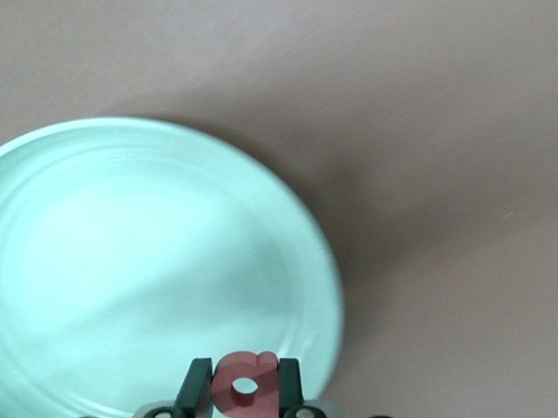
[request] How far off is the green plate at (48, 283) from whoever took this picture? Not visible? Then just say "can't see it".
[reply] Looks like 214mm.
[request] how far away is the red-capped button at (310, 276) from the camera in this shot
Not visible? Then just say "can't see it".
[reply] can't see it
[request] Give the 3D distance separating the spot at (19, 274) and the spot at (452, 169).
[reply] 225mm or so.
